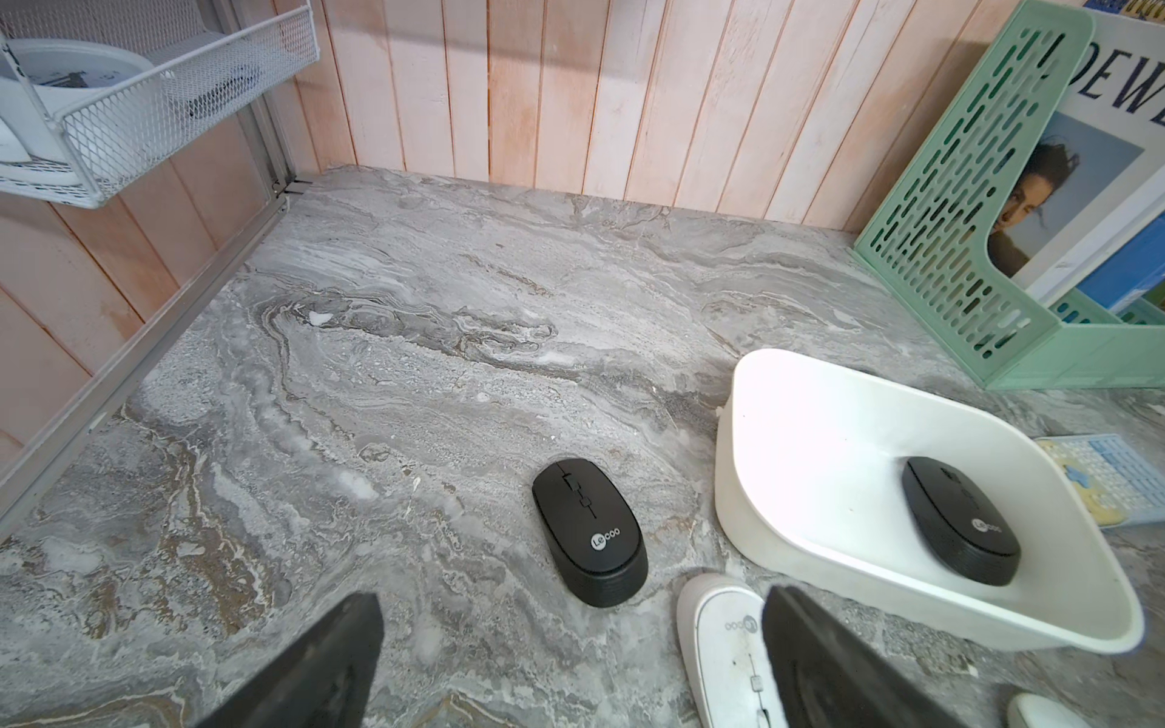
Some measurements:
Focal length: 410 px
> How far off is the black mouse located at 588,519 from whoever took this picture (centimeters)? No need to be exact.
~26cm
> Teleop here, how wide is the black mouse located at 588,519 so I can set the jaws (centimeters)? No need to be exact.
~6cm
